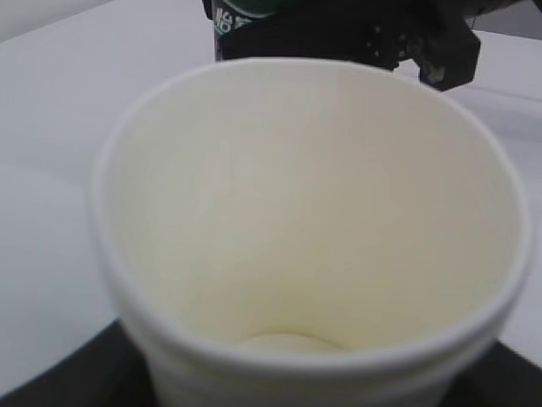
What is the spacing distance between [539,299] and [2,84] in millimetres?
380

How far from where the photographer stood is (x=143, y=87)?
0.370 m

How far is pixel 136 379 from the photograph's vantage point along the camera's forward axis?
0.258 feet

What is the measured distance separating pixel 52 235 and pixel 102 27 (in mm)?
321

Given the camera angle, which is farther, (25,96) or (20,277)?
(25,96)

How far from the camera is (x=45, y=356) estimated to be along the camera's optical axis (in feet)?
0.590

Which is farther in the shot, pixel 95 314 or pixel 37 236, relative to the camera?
pixel 37 236

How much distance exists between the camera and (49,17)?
0.499 metres

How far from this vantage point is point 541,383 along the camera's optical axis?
2.84 inches

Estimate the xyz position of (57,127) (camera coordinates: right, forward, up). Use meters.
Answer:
(-0.140, 0.315, 0.050)

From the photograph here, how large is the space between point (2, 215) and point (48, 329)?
8.4 centimetres

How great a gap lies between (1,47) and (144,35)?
0.409 ft

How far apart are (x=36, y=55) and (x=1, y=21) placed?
0.247 feet

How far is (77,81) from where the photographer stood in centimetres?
37.3

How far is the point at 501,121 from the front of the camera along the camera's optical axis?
13.55 inches

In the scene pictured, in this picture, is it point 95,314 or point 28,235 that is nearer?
point 95,314

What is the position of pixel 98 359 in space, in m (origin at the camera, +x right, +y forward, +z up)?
(-0.029, 0.082, -0.026)

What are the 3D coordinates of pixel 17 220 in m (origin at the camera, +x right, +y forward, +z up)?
(-0.125, 0.239, -0.008)

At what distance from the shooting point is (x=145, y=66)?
1.319 feet

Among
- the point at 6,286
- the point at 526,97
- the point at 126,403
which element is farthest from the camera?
the point at 526,97

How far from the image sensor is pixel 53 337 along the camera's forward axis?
0.611 ft

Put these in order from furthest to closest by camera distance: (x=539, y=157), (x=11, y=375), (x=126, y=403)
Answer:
1. (x=539, y=157)
2. (x=11, y=375)
3. (x=126, y=403)

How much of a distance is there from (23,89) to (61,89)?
0.027 m
